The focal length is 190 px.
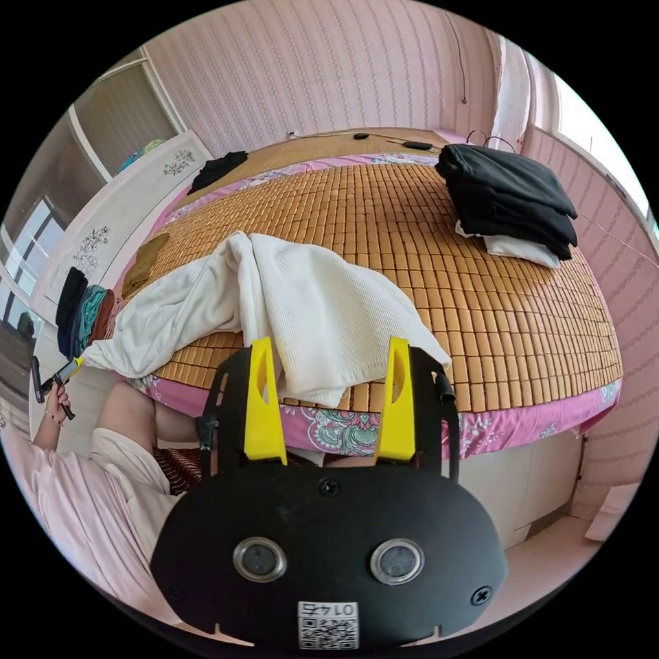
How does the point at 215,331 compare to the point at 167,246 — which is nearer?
the point at 215,331

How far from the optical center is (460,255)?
11.26 inches

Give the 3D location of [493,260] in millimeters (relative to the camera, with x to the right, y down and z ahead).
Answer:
(310, -147, 270)

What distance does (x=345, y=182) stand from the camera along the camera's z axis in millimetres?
466

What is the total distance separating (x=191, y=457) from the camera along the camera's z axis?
1.034 ft

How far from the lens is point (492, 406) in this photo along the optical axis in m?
0.187

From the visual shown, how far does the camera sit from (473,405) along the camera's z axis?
19.6 centimetres

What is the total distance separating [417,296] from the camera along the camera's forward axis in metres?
0.272

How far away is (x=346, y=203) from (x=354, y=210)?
0.050 meters

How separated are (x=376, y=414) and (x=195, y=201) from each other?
1312 mm

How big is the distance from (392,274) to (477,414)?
0.242 meters

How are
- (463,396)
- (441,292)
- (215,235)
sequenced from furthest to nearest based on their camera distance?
1. (215,235)
2. (441,292)
3. (463,396)

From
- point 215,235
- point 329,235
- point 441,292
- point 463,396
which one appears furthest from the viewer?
point 215,235

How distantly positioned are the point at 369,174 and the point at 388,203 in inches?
8.43

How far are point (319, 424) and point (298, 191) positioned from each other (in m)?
0.627

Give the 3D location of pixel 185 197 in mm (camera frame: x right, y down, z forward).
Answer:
(-1025, -989, 900)

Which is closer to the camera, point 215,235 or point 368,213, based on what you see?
point 368,213

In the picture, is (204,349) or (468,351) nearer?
(468,351)

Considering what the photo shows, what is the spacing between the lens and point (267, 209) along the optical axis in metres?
0.479

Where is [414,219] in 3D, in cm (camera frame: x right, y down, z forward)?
(18.0, -25.7, 34.8)

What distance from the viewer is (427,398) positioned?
0.075m

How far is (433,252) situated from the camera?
0.298 meters

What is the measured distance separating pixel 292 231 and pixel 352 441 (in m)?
0.432
